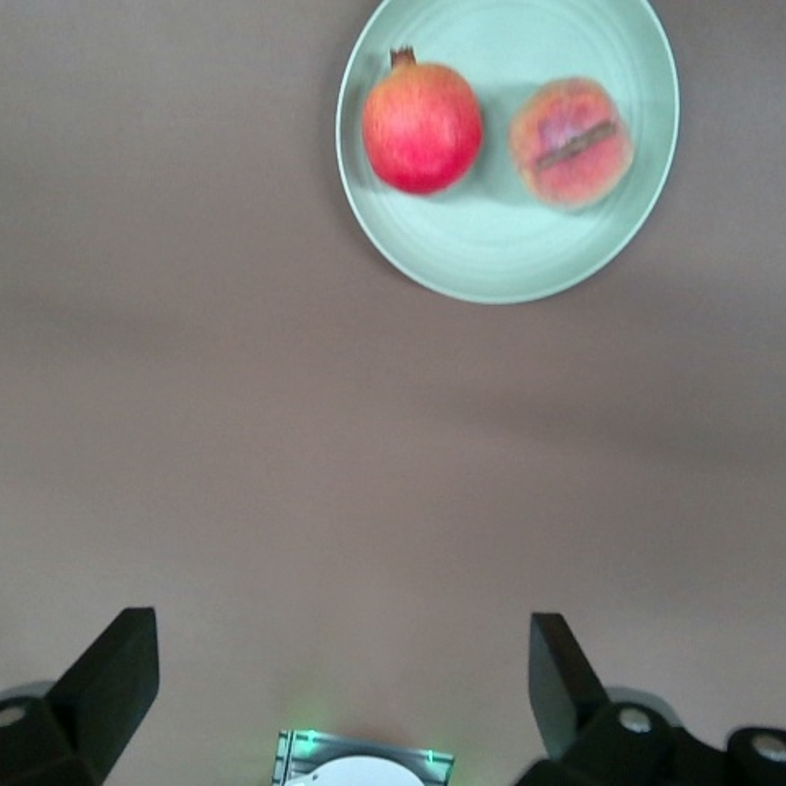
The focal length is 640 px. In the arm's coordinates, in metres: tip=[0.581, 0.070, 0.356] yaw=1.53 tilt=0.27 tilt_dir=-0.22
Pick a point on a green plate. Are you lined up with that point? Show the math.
Green plate: pixel (485, 262)
Going straight down, the gripper lands at: (392, 302)
Gap right in the image ≈ 0.069 m
Gap up in the image ≈ 0.031 m
Image right, in the arm's axes = (cos(yaw), sin(yaw)) = (cos(1.53), sin(1.53)) = (0.041, 0.999)
Image up, in the arm's axes = (-sin(yaw), cos(yaw)) = (-0.999, 0.041)
Move = gap right × image right + gap up × image up = 0.069 × (0.041, 0.999) + 0.031 × (-0.999, 0.041) = (-0.028, 0.070) m
Target = tip + move = (0.581, 0.070) + (-0.028, 0.070) = (0.553, 0.140) m
Length of the move = √((-0.028)² + 0.070²) = 0.075 m
Lined up (within 0.02 m)? 0.075 ≥ 0.02, so no
